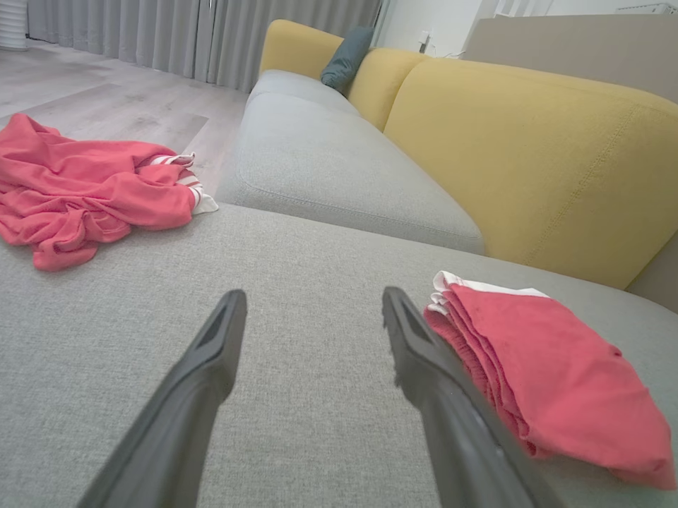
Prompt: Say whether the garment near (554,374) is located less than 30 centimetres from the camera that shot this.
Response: yep

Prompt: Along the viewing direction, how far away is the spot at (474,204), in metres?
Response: about 0.890 metres

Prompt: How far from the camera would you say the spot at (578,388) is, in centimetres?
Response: about 24.4 centimetres

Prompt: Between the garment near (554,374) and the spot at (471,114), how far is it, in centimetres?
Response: about 91.8 centimetres

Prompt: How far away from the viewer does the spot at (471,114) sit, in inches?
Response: about 39.4 inches

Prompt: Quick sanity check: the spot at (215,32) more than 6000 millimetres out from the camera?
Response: nope

